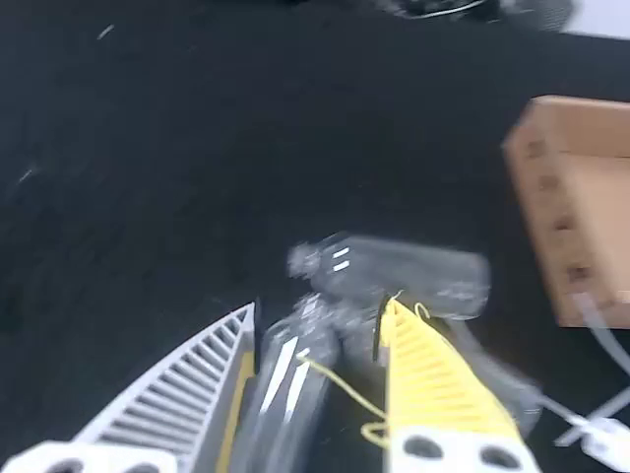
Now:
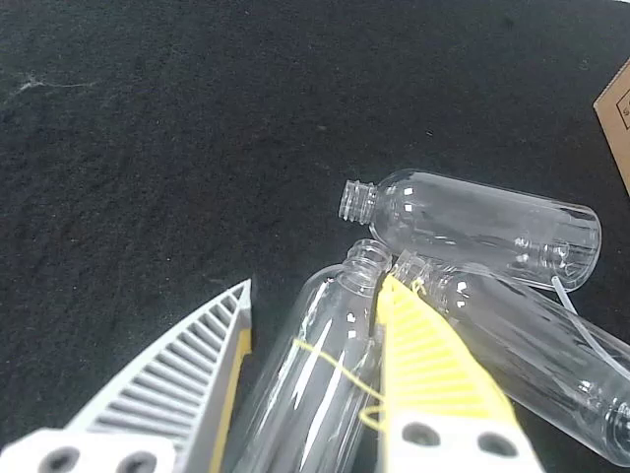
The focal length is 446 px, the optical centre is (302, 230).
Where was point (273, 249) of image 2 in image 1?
[251, 269]
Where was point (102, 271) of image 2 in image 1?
[119, 297]
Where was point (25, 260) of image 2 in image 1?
[57, 292]
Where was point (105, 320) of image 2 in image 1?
[126, 337]
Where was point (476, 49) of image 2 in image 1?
[433, 50]
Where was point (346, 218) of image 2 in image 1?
moved
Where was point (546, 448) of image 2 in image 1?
hidden
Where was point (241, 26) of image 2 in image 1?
[215, 45]
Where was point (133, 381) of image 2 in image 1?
on the gripper
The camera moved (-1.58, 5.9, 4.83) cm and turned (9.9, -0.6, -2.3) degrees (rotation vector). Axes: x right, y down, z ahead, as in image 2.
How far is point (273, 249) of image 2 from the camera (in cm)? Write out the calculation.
In image 1: (251, 269)
Lens distortion: small
Corrected for the turn = (251, 269) rotated by (-9.9, 0.6, 2.3) degrees = (251, 346)
Disparity in y = 346 - 249 = 97 px
Pixels from centre = 346 - 230 = 116 px
Depth = (focal length * move down - pixels from centre * move ahead) / disparity = (446 * 5.9 - 116 * 4.83) / 97 = (2631.4 - 560.28) / 97 = 2071.12 / 97 = 21.4 cm
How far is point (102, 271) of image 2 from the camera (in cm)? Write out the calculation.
In image 1: (119, 297)
Lens distortion: small
Corrected for the turn = (119, 297) rotated by (-9.9, 0.6, 2.3) degrees = (113, 370)
Disparity in y = 370 - 271 = 99 px
Pixels from centre = 370 - 230 = 140 px
Depth = (focal length * move down - pixels from centre * move ahead) / disparity = (446 * 5.9 - 140 * 4.83) / 99 = (2631.4 - 676.2) / 99 = 1955.2 / 99 = 19.7 cm
